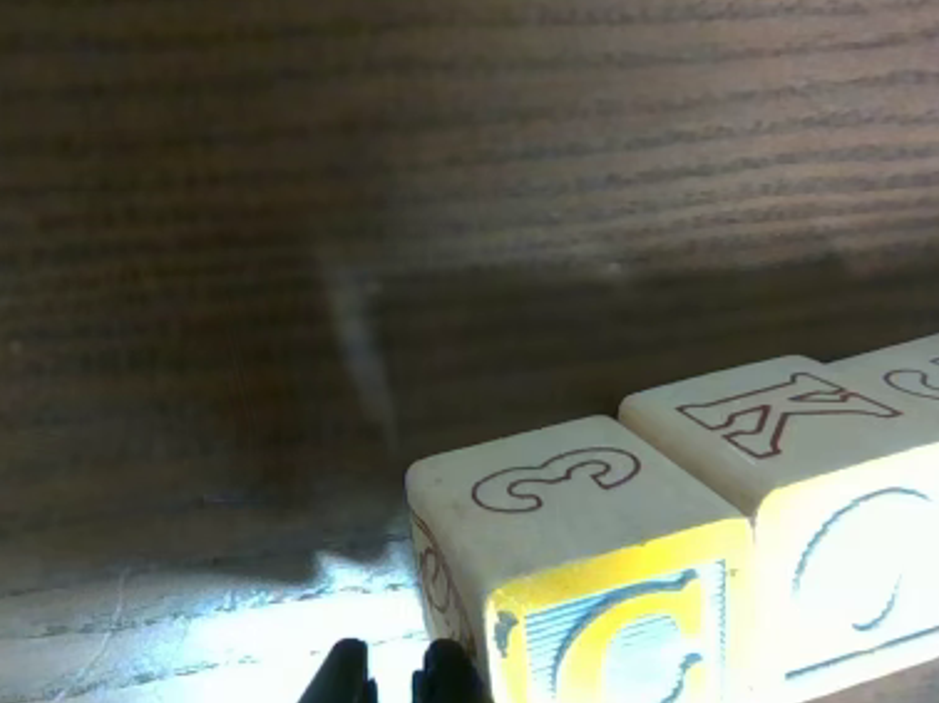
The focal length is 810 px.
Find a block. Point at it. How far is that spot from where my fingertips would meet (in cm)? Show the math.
Where the fingertips would meet: at (378, 687), depth ≈ 9.5 cm
Block: at (855, 473), depth ≈ 8.5 cm
Ahead = object depth − fingertip depth = 8.5 − 9.5 = -1.0 cm
Right of the fingertips ≈ 5.1 cm
Down from the fingertips ≈ -2.6 cm
Total distance = √(ahead² + right² + down²) = √((-1.0)² + 5.1² + (-2.6)²) = 5.8 cm
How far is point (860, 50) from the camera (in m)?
0.101
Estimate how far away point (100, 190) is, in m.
0.086
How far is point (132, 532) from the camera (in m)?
0.099
